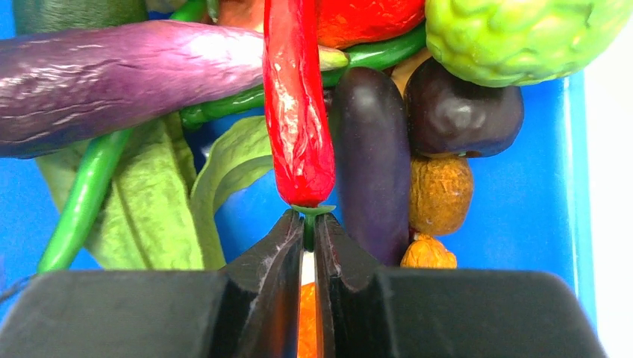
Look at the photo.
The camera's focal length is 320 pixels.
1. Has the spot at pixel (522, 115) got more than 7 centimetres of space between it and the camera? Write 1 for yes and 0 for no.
1
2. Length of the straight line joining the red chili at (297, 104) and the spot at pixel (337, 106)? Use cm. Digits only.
4.9
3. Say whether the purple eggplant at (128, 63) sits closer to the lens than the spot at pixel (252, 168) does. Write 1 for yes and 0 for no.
1
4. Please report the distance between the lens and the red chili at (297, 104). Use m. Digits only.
0.122
